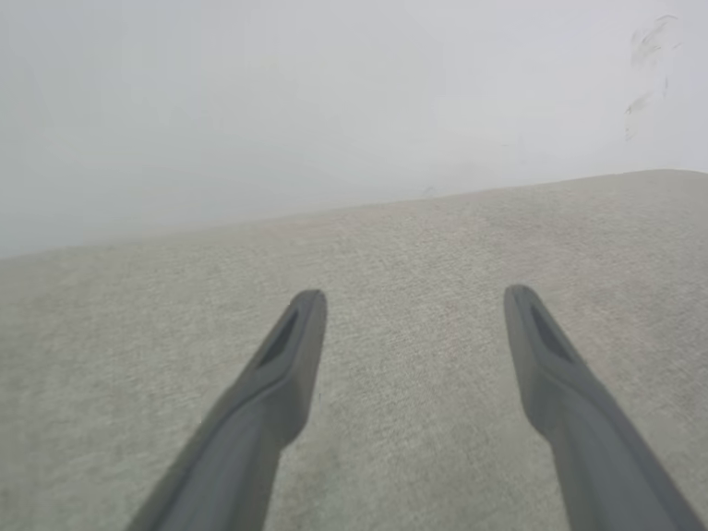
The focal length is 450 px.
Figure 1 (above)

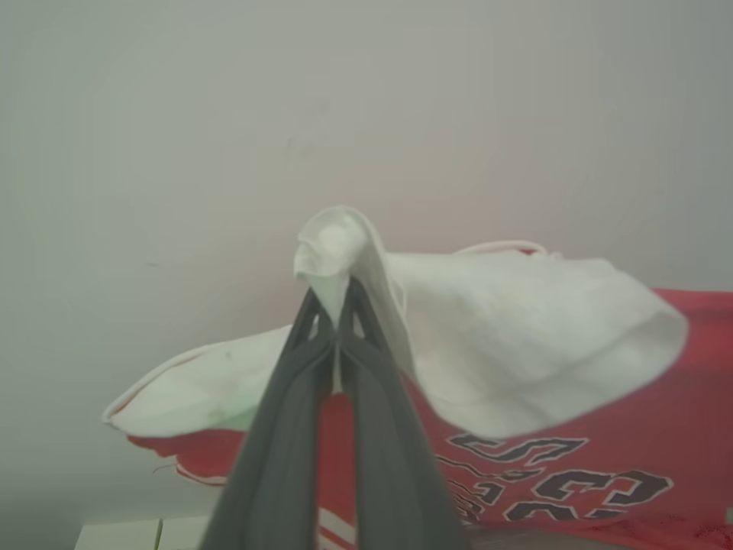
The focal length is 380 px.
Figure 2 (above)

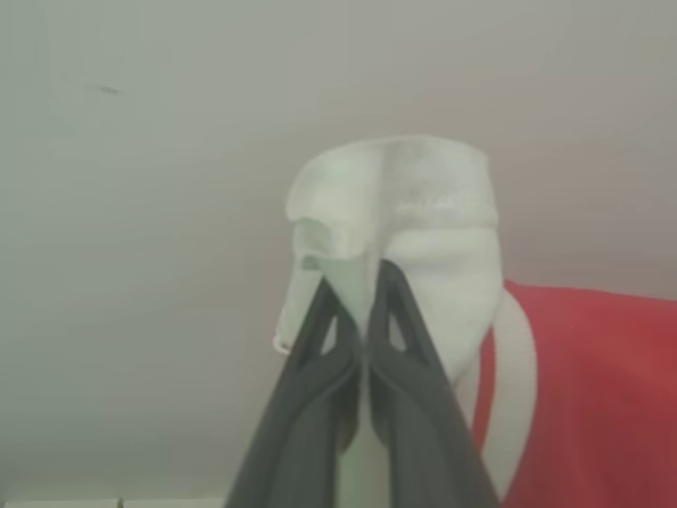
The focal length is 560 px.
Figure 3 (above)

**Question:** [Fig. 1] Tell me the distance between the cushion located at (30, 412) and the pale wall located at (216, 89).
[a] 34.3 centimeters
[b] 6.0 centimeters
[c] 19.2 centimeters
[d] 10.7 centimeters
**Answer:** [a] 34.3 centimeters

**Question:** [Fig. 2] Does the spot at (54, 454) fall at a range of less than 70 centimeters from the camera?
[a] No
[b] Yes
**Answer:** [b] Yes

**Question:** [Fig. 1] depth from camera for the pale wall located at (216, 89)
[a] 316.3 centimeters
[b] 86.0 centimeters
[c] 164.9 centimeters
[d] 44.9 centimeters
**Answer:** [d] 44.9 centimeters

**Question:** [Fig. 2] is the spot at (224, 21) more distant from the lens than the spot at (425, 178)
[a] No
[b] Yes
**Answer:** [a] No

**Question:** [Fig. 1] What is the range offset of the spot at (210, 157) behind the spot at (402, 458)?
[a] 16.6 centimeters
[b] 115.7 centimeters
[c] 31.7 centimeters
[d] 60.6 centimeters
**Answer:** [c] 31.7 centimeters

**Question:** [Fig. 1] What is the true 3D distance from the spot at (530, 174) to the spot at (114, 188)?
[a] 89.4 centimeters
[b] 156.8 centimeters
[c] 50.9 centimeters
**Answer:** [c] 50.9 centimeters

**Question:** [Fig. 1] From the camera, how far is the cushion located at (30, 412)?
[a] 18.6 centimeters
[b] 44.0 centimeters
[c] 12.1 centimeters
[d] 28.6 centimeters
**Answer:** [a] 18.6 centimeters

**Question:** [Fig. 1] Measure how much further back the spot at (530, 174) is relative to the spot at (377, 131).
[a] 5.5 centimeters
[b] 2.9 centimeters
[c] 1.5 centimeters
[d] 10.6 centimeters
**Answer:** [d] 10.6 centimeters

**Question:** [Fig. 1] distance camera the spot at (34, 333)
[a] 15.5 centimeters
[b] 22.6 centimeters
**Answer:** [b] 22.6 centimeters

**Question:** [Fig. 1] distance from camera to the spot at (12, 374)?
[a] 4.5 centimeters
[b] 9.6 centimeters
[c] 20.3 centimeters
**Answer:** [c] 20.3 centimeters

